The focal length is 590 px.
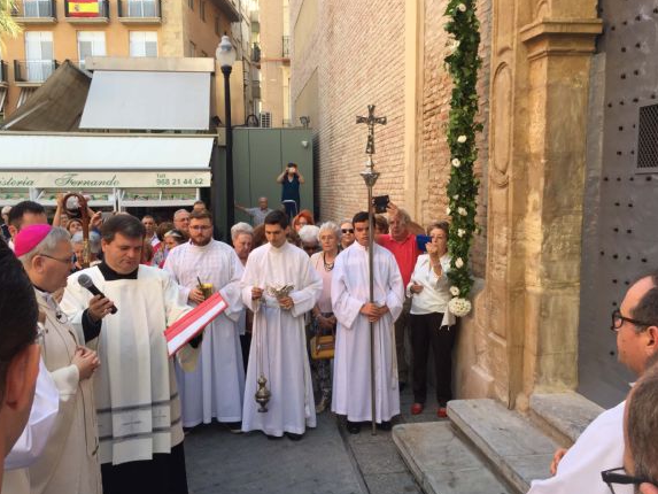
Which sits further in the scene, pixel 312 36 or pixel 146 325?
pixel 312 36

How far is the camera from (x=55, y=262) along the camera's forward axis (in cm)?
297

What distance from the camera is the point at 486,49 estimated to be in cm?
628

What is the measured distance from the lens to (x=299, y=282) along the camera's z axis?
589 cm

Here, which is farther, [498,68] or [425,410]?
[425,410]

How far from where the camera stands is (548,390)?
193 inches

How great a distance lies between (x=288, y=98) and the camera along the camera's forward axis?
1467 inches

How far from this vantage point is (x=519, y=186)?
16.3ft

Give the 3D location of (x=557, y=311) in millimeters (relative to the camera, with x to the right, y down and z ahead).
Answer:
(1903, 541, 4918)

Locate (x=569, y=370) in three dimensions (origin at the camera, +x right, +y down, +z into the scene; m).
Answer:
(2.01, 1.03, 4.95)

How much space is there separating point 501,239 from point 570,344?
1044 millimetres

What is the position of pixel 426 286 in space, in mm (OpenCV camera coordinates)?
(1028, 418, 6211)

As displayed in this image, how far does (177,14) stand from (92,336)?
29544 millimetres

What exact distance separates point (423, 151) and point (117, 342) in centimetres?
584

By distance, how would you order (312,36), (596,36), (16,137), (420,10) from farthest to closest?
1. (312,36)
2. (16,137)
3. (420,10)
4. (596,36)

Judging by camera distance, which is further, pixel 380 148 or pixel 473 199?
pixel 380 148

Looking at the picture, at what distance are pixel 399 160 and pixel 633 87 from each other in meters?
5.47

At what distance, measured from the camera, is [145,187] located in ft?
50.8

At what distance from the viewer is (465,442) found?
486cm

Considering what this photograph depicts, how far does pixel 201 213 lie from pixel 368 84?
7.13 metres

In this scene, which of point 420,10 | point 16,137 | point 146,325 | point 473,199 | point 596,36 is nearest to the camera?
point 146,325

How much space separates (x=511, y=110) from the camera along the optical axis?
493 cm

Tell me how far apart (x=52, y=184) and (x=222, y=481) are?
12.9 metres
